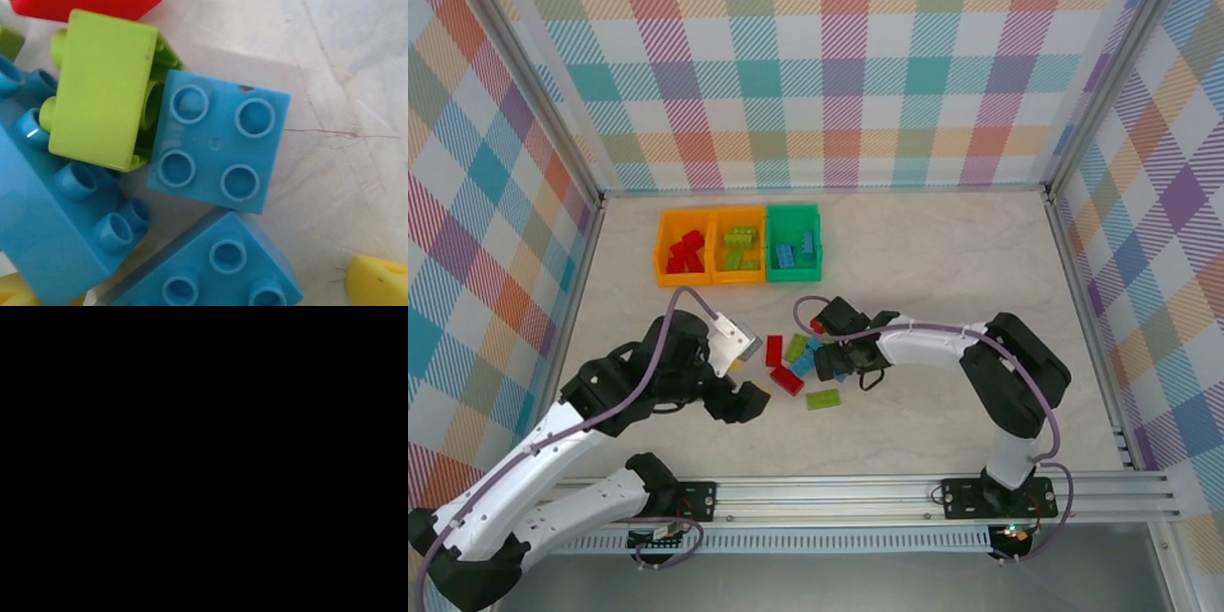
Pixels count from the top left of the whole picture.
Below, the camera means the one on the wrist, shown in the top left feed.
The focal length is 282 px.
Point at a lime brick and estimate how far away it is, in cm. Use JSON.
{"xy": [101, 94], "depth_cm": 6.0}
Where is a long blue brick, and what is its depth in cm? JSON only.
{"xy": [229, 268], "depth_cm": 7.3}
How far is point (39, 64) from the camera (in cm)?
9.1
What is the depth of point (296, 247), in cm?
9.3
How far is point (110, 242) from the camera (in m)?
0.068
